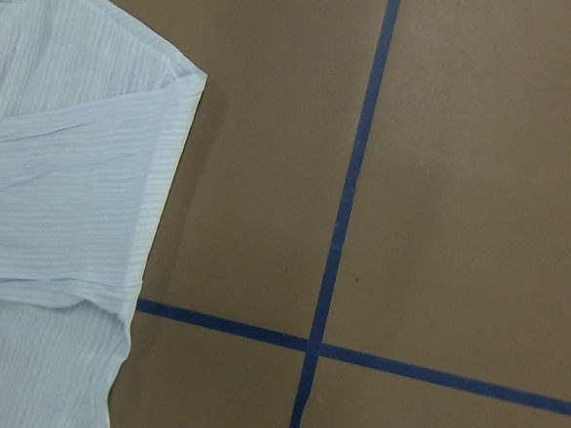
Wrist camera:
[INFO] camera-to-point at x=96, y=153 distance: 0.37 m
[INFO] the point at x=525, y=290 depth value: 0.34 m
[INFO] camera depth of the point at x=424, y=372: 0.33 m
